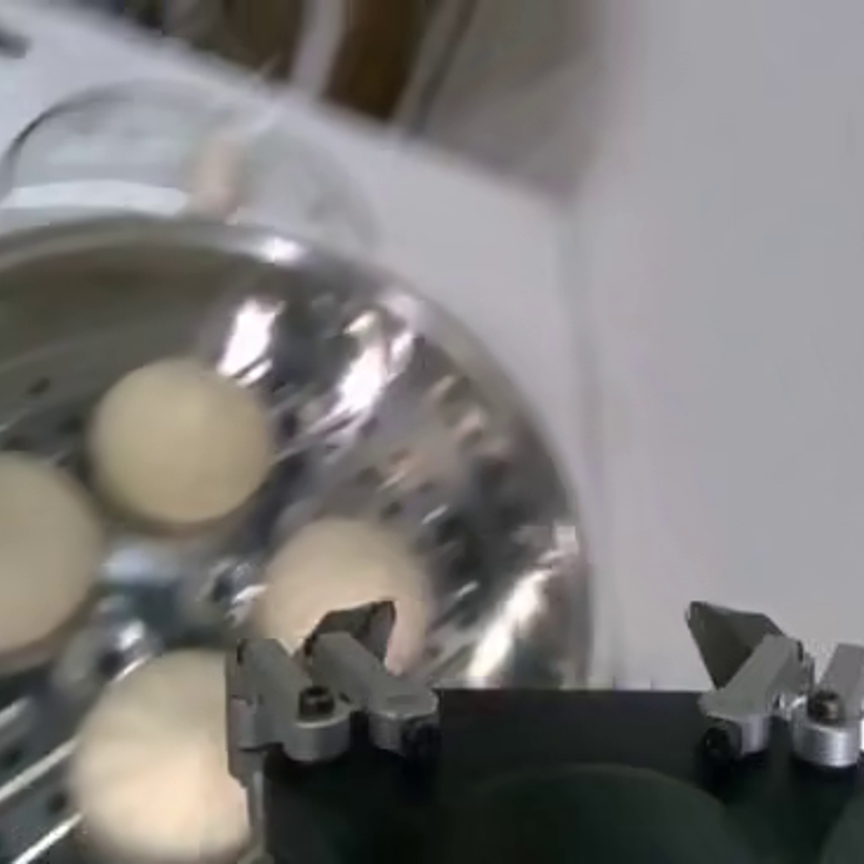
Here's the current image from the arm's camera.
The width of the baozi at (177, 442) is 75 mm.
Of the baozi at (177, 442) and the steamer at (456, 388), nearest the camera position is the baozi.
